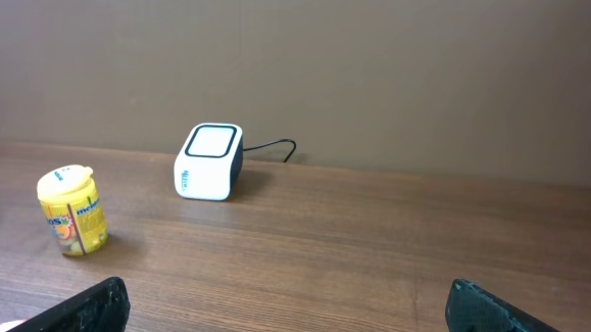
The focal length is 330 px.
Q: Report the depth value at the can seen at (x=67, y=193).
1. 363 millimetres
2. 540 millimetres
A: 1. 363 millimetres
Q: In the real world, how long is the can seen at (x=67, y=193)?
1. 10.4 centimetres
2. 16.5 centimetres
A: 1. 10.4 centimetres
